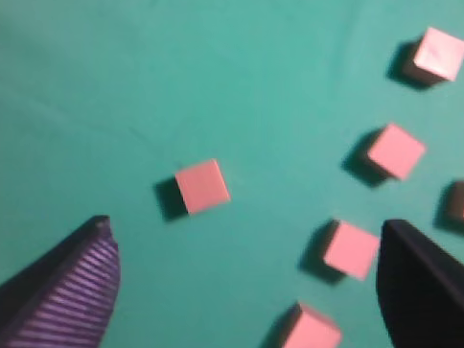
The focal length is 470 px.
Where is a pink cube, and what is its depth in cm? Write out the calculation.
Pixel: (202, 185)
Edges: (181, 194), (222, 179)
Size in pixels = √((222 - 181)² + (194 - 179)²) = 44 px
Physical size ≈ 3.0 cm
Depth = focal length × physical size / size in pixels = 470 × 3.0 / 44 = 32.0 cm
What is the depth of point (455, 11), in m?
0.386
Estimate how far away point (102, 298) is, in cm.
10.7
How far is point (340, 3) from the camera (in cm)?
38.0
